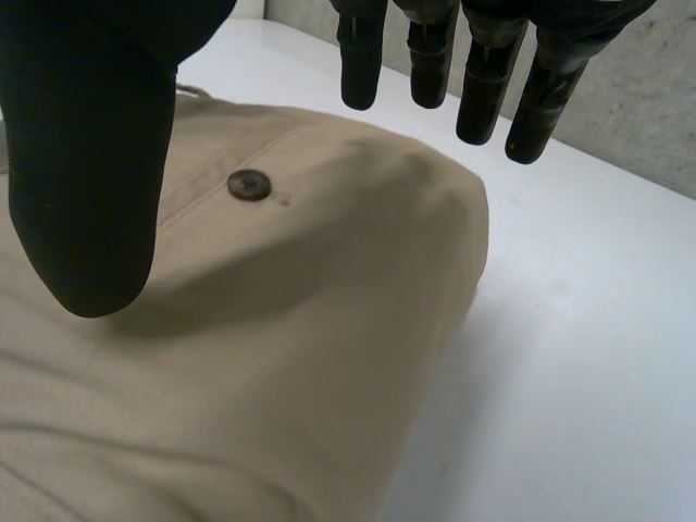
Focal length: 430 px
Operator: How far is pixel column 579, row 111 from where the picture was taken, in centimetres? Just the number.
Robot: 56.1
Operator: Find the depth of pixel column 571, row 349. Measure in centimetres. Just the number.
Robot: 24.4
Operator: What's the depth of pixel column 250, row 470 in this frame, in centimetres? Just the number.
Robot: 10.3
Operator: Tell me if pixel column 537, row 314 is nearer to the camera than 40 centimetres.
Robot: Yes.
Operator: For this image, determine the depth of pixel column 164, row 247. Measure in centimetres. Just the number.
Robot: 13.9
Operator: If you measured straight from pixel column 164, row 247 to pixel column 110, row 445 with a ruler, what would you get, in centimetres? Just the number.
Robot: 6.1
